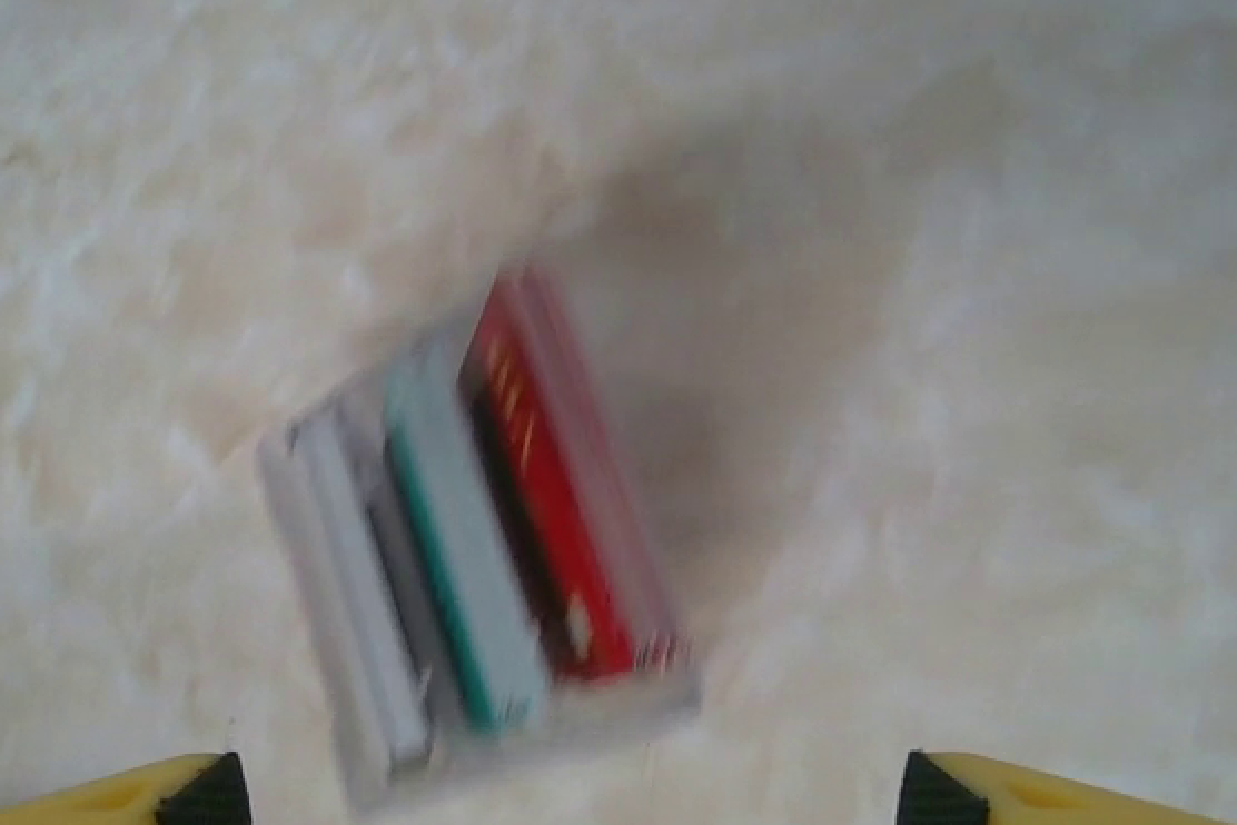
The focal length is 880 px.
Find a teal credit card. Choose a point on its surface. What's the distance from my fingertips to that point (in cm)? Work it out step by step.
Where the fingertips would meet: at (575, 798), depth ~ 9.3 cm
Teal credit card: at (432, 459), depth ~ 19.7 cm
Forward = object depth - fingertip depth = 19.7 - 9.3 = 10.4 cm
Right of the fingertips ~ -3.1 cm
Down from the fingertips ~ -3.7 cm
Total distance = sqrt(forward**2 + right**2 + down**2) = sqrt(10.4**2 + (-3.1)**2 + (-3.7)**2) = 11.5 cm
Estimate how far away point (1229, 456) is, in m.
0.198
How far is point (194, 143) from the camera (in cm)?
32.6
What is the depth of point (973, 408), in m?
0.219
